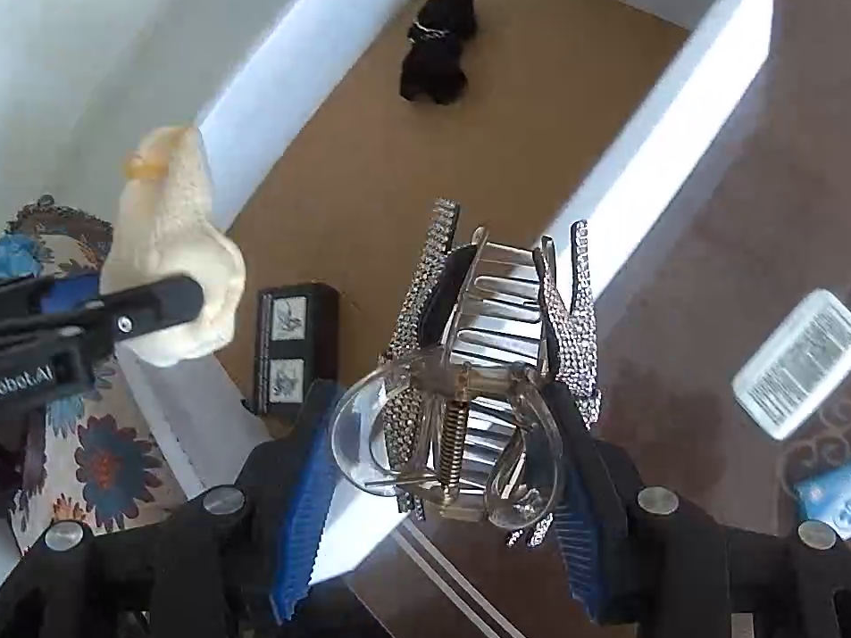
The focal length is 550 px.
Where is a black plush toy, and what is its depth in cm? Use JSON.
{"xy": [443, 27], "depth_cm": 41.4}
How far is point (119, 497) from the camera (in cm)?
58.9
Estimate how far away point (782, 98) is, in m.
0.317
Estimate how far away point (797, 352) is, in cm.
26.3
